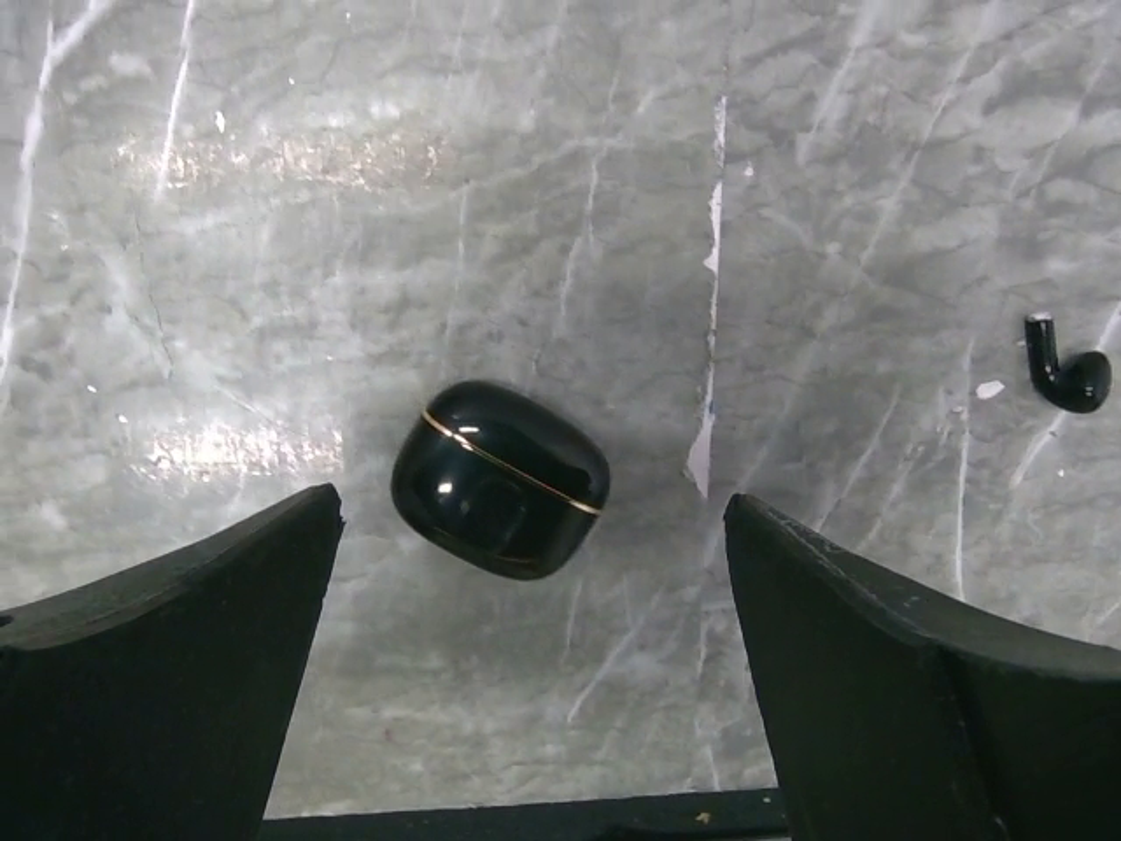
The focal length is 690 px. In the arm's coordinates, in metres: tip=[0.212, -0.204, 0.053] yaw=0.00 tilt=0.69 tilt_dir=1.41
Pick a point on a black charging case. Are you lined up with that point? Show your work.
Black charging case: at (500, 480)
Spot straight below the gripper: (524, 480)
Gap right in the image ≈ -0.006 m
Gap up in the image ≈ 0.001 m
Image right, in the arm's axes = (cos(yaw), sin(yaw)) = (cos(0.00), sin(0.00)) = (1.000, 0.000)
Image up, in the arm's axes = (-sin(yaw), cos(yaw)) = (0.000, 1.000)
Move = gap right · image right + gap up · image up = -0.006 · (1.000, 0.000) + 0.001 · (0.000, 1.000) = (-0.006, 0.001) m
New position = tip + move = (0.212, -0.204) + (-0.006, 0.001) = (0.206, -0.203) m
Length of the move = √((-0.006)² + 0.001²) = 0.006 m
Lined up (within 0.02 m)? 0.006 < 0.02, so yes
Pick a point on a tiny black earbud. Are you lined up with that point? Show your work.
Tiny black earbud: at (1076, 386)
Spot straight below the gripper: (524, 480)
Gap right in the image ≈ 0.157 m
Gap up in the image ≈ 0.021 m
Image right, in the arm's axes = (cos(yaw), sin(yaw)) = (cos(0.00), sin(0.00)) = (1.000, 0.000)
Image up, in the arm's axes = (-sin(yaw), cos(yaw)) = (0.000, 1.000)
Move = gap right · image right + gap up · image up = 0.157 · (1.000, 0.000) + 0.021 · (0.000, 1.000) = (0.157, 0.021) m
New position = tip + move = (0.212, -0.204) + (0.157, 0.021) = (0.369, -0.183) m
Length of the move = √(0.157² + 0.021²) = 0.158 m
Lined up (within 0.02 m)? 0.158 ≥ 0.02, so no
